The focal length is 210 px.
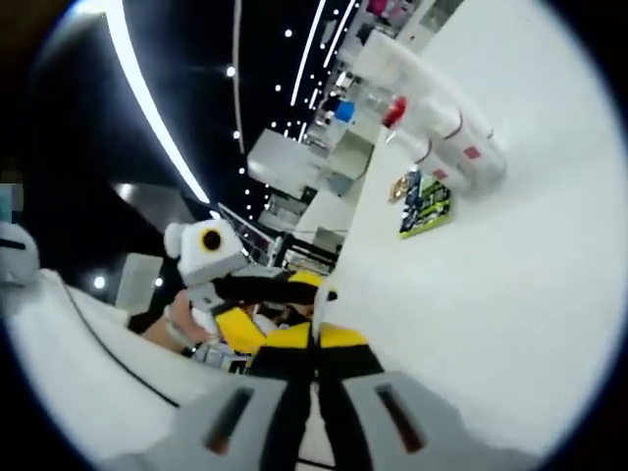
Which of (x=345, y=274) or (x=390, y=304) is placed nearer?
(x=390, y=304)

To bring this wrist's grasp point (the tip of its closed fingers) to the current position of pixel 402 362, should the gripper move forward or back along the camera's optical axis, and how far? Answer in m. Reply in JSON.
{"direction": "forward", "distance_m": 0.056}

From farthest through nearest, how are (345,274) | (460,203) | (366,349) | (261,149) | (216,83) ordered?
(261,149) > (216,83) > (345,274) > (460,203) > (366,349)

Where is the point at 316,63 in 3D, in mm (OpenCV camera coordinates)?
(23, -4387, 3970)

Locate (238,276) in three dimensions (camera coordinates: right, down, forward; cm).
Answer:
(-8.6, 4.8, 21.6)

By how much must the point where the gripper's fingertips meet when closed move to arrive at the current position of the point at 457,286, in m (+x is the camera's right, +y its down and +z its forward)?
(0.131, -0.002, 0.038)

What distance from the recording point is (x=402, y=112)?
17.6cm

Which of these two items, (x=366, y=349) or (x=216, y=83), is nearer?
(x=366, y=349)

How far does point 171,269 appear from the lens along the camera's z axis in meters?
3.041

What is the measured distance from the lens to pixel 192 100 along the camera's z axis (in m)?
2.020

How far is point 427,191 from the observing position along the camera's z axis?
28.7 centimetres

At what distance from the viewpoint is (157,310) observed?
2.753m

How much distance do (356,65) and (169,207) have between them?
0.748 m

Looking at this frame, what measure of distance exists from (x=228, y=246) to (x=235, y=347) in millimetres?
119

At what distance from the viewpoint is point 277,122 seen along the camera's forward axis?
15.166 ft

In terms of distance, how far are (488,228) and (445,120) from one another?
0.111 m

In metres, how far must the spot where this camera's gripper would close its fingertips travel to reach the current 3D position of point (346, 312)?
0.290

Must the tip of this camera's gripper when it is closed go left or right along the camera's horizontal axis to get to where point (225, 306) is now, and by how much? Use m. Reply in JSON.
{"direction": "left", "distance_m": 0.084}

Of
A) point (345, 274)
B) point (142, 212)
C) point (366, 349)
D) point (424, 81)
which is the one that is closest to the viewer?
point (366, 349)

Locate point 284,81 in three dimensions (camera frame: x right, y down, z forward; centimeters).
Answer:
(-72.6, -349.1, 377.2)

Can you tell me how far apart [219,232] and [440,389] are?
0.274 metres

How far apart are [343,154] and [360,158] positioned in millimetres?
313

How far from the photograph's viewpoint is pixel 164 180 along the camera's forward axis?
2298 mm

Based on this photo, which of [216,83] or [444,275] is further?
[216,83]

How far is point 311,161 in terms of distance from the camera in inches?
163.77

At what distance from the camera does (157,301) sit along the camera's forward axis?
275.5 cm

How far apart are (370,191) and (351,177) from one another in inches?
126.48
